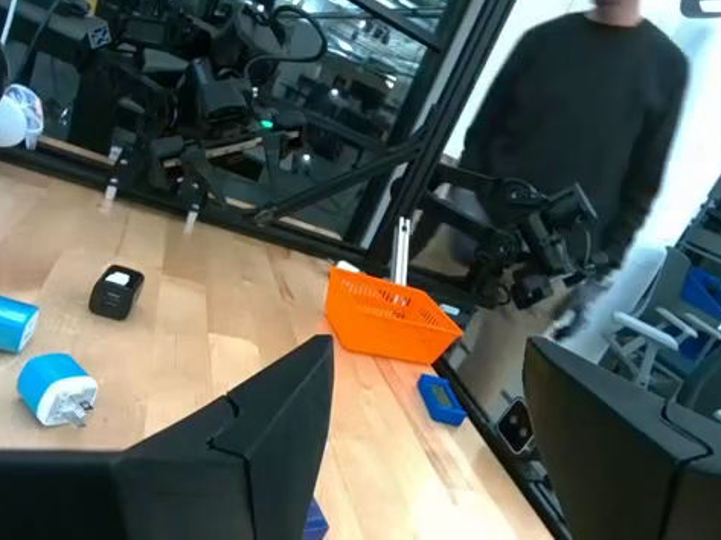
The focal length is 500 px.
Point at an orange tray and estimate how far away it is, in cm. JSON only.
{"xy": [387, 321], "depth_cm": 56.2}
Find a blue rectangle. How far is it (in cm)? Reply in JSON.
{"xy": [445, 412], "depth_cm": 51.0}
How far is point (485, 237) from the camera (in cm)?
94.3
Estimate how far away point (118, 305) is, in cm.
42.1
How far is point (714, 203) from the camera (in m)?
3.164
